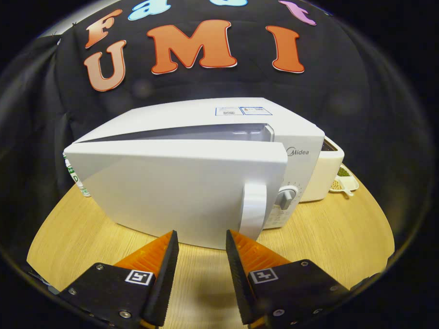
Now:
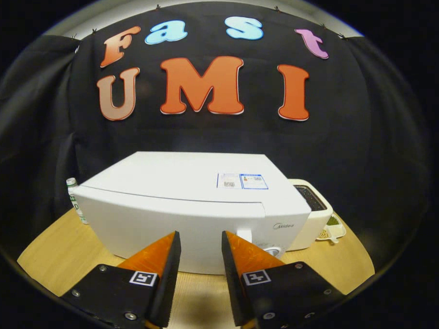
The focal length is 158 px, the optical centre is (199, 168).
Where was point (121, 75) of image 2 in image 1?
[108, 49]
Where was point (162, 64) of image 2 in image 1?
[148, 33]
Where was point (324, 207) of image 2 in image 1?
[334, 148]
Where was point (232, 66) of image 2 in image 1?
[220, 27]
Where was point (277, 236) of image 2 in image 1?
[292, 171]
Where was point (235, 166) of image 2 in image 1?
[234, 103]
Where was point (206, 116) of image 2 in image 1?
[199, 72]
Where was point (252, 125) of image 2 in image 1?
[248, 78]
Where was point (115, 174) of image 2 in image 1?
[108, 126]
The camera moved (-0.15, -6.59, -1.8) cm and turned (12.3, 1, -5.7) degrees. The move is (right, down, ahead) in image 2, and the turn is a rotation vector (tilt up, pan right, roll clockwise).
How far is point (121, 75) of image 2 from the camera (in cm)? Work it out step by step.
In image 1: (108, 49)
Lens distortion: too large to triangulate
Depth by eye: about 56.9 cm
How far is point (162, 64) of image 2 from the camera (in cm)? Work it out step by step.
In image 1: (148, 33)
Lens distortion: too large to triangulate
Depth by eye: about 52.6 cm
